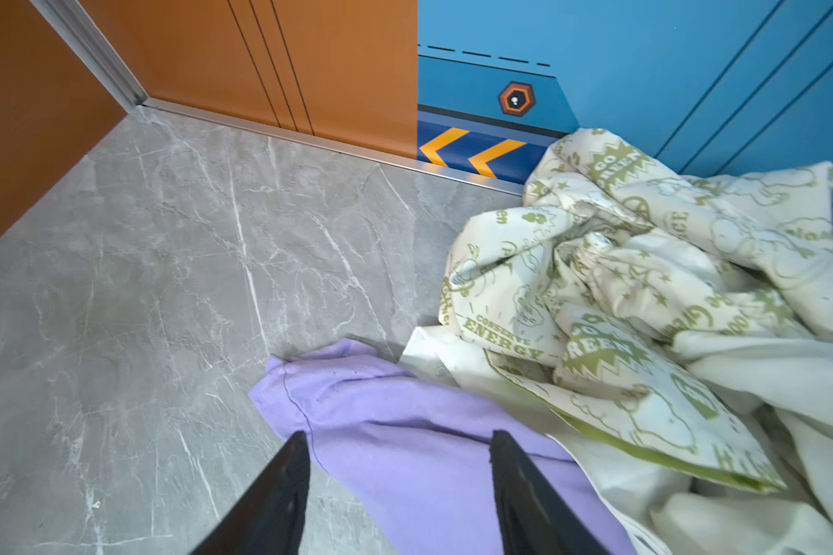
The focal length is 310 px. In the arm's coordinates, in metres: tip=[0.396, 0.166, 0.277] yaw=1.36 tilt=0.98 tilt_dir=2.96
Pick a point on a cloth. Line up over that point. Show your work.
Cloth: pixel (399, 432)
Spot straight below the gripper: (410, 453)
Error right in the picture ≈ -0.011 m
Error up in the picture ≈ 0.016 m
Picture right, in the arm's axes = (cos(yaw), sin(yaw)) = (cos(1.36), sin(1.36)) = (0.209, 0.978)
Picture up, in the arm's axes = (-sin(yaw), cos(yaw)) = (-0.978, 0.209)
Move = error right * picture right + error up * picture up = -0.011 * (0.209, 0.978) + 0.016 * (-0.978, 0.209) = (-0.018, -0.007) m
New position = tip + move = (0.396, 0.166) + (-0.018, -0.007) = (0.378, 0.159) m
Length of the move = sqrt((-0.018)^2 + (-0.007)^2) = 0.019 m
Already lined up (within 0.02 m)? 0.019 < 0.02, so yes
